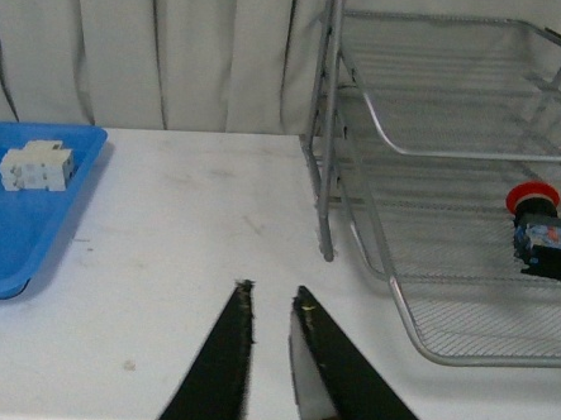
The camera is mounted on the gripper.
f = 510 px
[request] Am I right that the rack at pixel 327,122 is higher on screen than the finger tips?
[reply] yes
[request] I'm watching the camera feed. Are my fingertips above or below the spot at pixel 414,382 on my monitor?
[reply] above
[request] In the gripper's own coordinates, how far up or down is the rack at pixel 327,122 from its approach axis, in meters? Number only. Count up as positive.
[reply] -0.140
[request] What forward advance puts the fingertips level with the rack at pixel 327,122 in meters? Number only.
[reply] 0.401
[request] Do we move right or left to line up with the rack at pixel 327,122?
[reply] right
